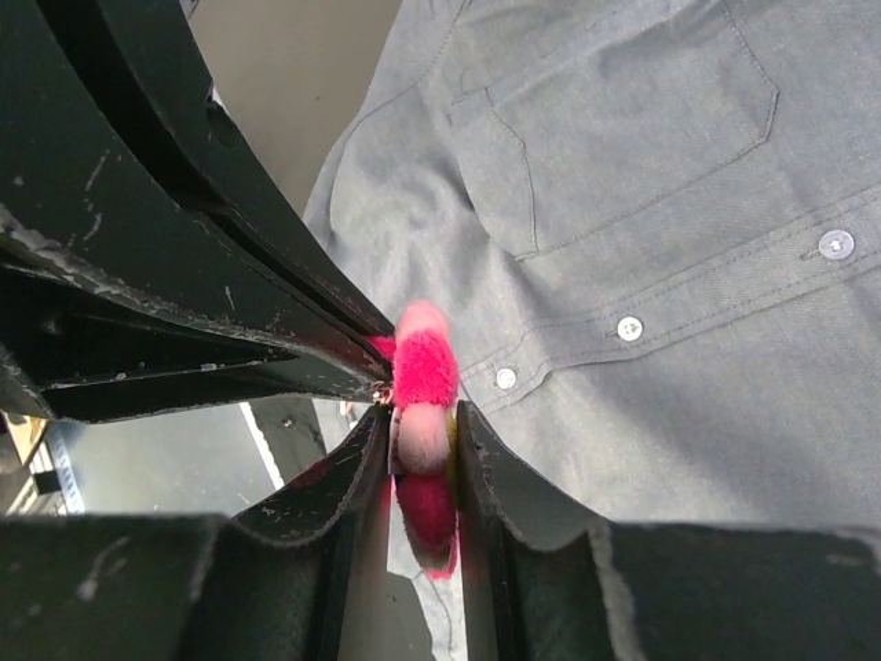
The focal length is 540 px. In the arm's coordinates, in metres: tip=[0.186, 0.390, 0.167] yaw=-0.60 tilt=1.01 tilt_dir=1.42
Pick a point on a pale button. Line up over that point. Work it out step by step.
Pale button: at (836, 244)
Spot straight below the gripper: (588, 377)
Offset right in the image ~ 0.097 m
Offset up in the image ~ 0.058 m
Image right, in the arm's axes = (cos(yaw), sin(yaw)) = (cos(-0.60), sin(-0.60)) = (0.825, -0.565)
Image up, in the arm's axes = (-sin(yaw), cos(yaw)) = (0.565, 0.825)
Move = offset right * image right + offset up * image up = 0.097 * (0.825, -0.565) + 0.058 * (0.565, 0.825) = (0.113, -0.007) m
Target = tip + move = (0.186, 0.390) + (0.113, -0.007) = (0.299, 0.383) m
Distance to move = sqrt(0.113**2 + (-0.007)**2) = 0.113 m
Lined up before moving (within 0.02 m)? 0.113 >= 0.02, so no
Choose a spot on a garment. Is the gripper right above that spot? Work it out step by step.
Garment: at (613, 182)
Spot straight below the gripper: (588, 377)
Offset right in the image ~ 0.009 m
Offset up in the image ~ 0.095 m
Image right, in the arm's axes = (cos(yaw), sin(yaw)) = (cos(-0.60), sin(-0.60)) = (0.825, -0.565)
Image up, in the arm's axes = (-sin(yaw), cos(yaw)) = (0.565, 0.825)
Move = offset right * image right + offset up * image up = 0.009 * (0.825, -0.565) + 0.095 * (0.565, 0.825) = (0.061, 0.073) m
Target = tip + move = (0.186, 0.390) + (0.061, 0.073) = (0.247, 0.463) m
Distance to move = sqrt(0.061**2 + 0.073**2) = 0.095 m
Lined up (within 0.02 m)? 0.095 >= 0.02, so no
